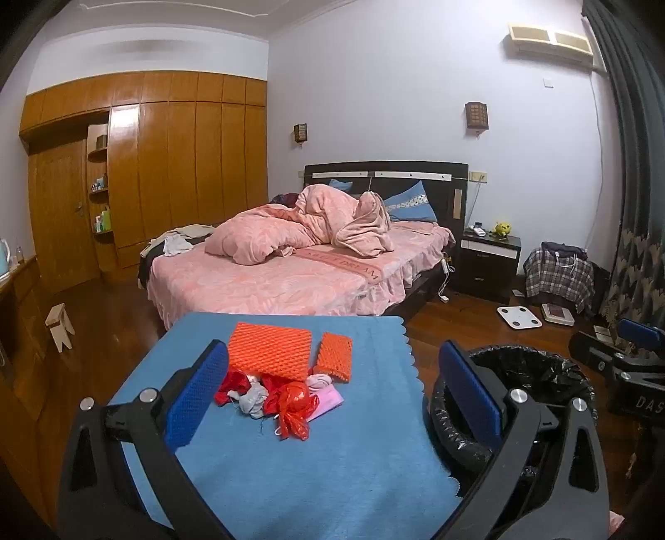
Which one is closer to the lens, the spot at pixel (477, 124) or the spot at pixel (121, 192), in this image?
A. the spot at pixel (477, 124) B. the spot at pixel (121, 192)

A

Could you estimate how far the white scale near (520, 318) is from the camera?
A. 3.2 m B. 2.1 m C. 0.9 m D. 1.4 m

D

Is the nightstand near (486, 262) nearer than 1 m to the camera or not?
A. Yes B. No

B

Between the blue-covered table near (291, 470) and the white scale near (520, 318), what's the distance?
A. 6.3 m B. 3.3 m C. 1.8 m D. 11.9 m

C

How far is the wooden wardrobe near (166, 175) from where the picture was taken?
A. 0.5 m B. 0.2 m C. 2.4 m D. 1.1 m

C

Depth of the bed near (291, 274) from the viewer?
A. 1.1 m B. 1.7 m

A

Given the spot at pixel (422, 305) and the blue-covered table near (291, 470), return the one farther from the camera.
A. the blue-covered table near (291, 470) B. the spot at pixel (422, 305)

B

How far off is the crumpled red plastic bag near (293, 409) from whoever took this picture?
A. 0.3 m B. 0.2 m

A

